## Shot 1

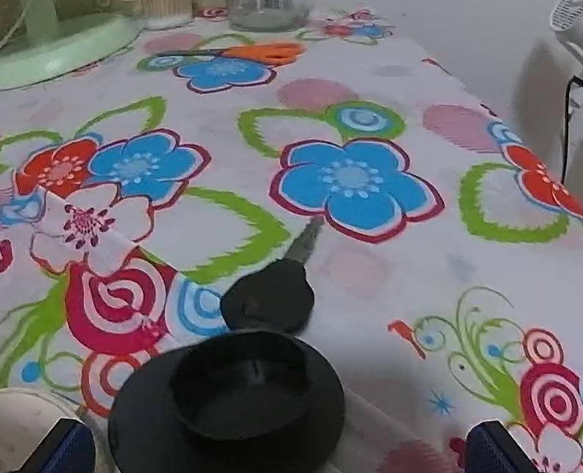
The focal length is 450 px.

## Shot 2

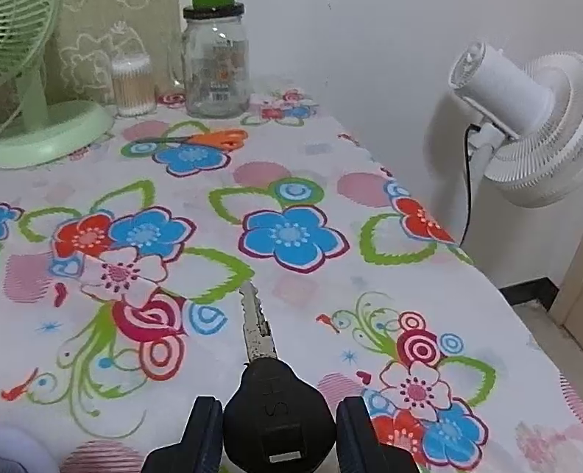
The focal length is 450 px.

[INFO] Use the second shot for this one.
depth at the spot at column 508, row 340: 25.9 centimetres
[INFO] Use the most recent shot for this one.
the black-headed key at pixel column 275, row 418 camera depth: 11.2 centimetres
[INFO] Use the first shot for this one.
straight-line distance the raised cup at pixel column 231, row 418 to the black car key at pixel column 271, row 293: 5.0 centimetres
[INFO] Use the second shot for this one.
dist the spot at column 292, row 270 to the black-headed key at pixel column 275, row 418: 19.9 centimetres
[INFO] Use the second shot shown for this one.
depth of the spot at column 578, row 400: 21.9 centimetres
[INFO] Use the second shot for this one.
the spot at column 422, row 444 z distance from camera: 20.2 centimetres
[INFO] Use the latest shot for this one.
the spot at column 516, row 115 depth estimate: 62.5 centimetres
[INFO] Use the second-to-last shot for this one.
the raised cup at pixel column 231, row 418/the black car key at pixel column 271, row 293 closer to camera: the raised cup
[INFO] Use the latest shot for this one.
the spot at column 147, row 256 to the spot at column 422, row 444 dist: 22.6 centimetres
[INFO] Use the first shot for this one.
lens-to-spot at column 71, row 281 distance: 16.9 centimetres
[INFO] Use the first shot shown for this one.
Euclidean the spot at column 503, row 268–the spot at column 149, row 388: 14.4 centimetres
